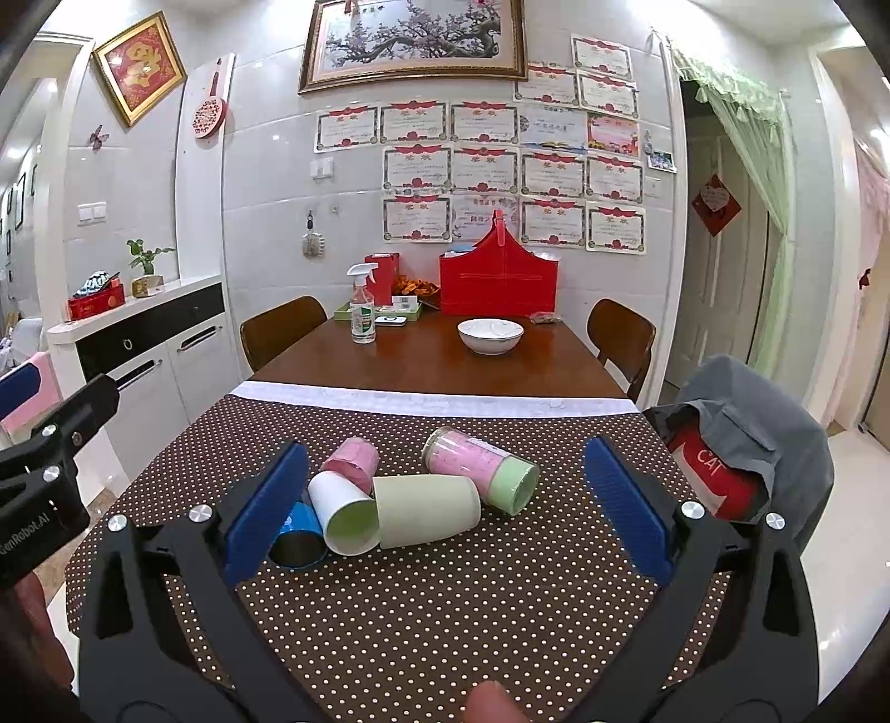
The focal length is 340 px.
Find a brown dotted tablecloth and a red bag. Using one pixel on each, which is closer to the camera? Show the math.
Brown dotted tablecloth: at (445, 600), depth ≈ 26.5 cm
Red bag: at (497, 281), depth ≈ 118.1 cm
Depths: 26.5 < 118.1
Closer to the camera: brown dotted tablecloth
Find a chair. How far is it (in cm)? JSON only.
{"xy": [634, 337], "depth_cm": 93.2}
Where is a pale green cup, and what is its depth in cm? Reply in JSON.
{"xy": [425, 517], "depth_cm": 31.0}
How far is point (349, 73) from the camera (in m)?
1.10
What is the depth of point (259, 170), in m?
1.27
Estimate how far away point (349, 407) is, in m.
0.61
